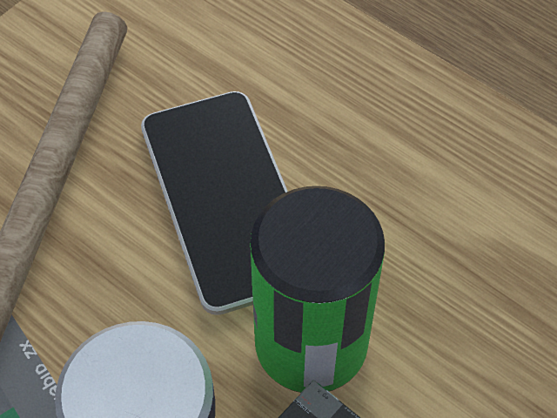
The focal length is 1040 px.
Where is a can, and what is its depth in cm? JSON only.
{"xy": [314, 286], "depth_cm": 49.5}
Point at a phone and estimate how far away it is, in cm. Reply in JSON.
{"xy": [214, 190], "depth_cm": 65.9}
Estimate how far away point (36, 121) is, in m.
0.70
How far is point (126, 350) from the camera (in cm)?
57.1
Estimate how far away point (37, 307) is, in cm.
62.4
